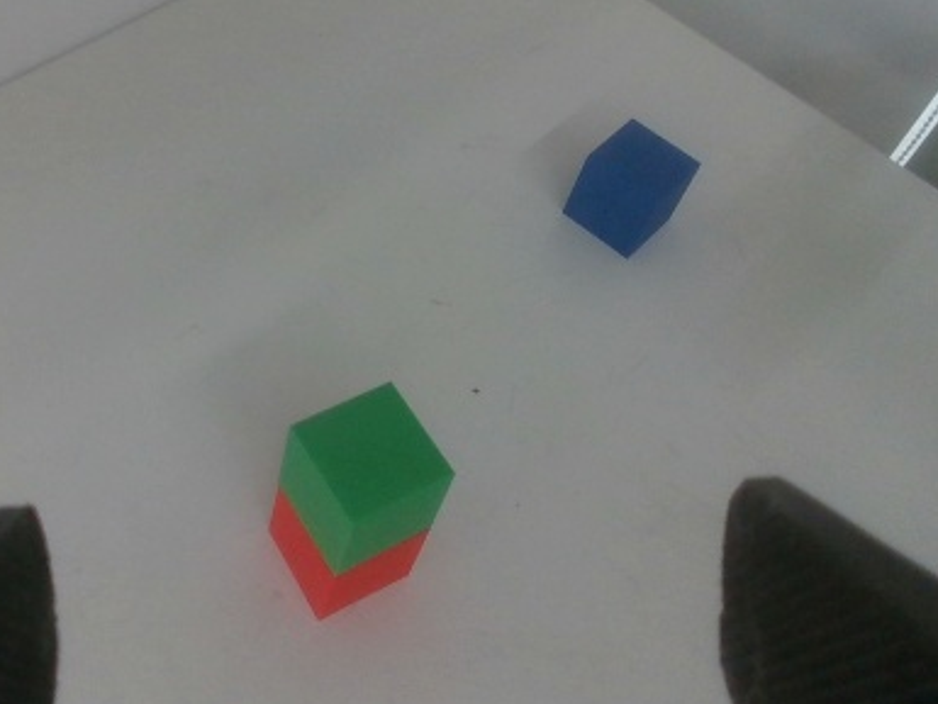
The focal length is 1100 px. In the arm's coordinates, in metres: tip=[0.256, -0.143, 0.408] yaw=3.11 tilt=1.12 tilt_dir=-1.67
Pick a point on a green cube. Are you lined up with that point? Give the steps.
Green cube: at (366, 468)
Where the gripper would land if lowered vertically: below the image
Offset right in the image ~ 0.027 m
Offset up in the image ~ 0.174 m
Image right, in the arm's axes = (cos(yaw), sin(yaw)) = (cos(3.11), sin(3.11)) = (-1.000, 0.032)
Image up, in the arm's axes = (-sin(yaw), cos(yaw)) = (-0.032, -1.000)
Move = offset right * image right + offset up * image up = 0.027 * (-1.000, 0.032) + 0.174 * (-0.032, -1.000) = (-0.033, -0.173) m
Goal = tip + move = (0.256, -0.143) + (-0.033, -0.173) = (0.223, -0.316) m
Length of the move = sqrt((-0.033)**2 + (-0.173)**2) = 0.176 m
Lined up (within 0.02 m)? 0.176 >= 0.02, so no
